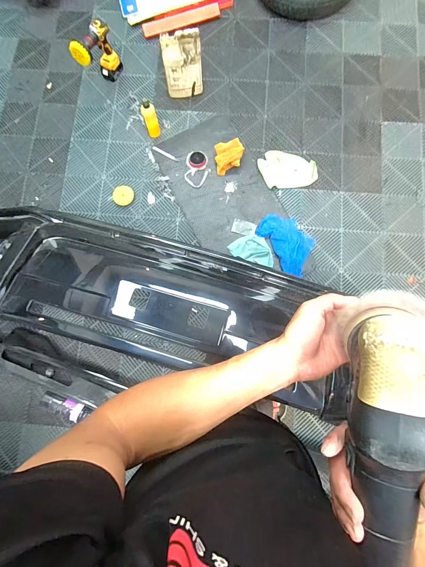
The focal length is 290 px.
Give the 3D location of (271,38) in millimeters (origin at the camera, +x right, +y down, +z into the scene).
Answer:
(307, -1276, 1516)

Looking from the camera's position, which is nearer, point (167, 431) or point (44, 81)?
point (167, 431)

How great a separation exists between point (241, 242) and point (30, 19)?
5.236 ft

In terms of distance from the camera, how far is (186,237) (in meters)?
1.34

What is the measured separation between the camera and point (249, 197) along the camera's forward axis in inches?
55.01

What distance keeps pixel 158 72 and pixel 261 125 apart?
1.974 ft

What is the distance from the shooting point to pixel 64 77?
143.8cm

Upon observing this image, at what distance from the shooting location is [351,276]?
135.3cm

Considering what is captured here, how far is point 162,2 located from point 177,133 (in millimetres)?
686

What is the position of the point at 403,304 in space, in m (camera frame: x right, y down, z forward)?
(0.209, 0.023, 0.317)

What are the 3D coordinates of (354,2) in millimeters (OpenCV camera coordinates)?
(755, -1491, 1540)

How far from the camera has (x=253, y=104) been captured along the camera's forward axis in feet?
4.83

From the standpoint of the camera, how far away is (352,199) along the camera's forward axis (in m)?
1.40

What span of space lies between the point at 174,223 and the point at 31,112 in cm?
89.5

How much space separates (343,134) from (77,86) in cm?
133.5

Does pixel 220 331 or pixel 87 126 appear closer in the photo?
pixel 220 331

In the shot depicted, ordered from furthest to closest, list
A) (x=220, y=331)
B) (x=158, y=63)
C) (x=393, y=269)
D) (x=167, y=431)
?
(x=158, y=63)
(x=393, y=269)
(x=220, y=331)
(x=167, y=431)

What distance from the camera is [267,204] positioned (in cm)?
139.6

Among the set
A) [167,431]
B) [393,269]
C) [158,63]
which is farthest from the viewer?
[158,63]

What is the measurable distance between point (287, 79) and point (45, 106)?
3.966 feet

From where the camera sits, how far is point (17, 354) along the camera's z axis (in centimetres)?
121.6

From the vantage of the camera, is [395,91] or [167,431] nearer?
[167,431]

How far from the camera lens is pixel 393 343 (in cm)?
21.8
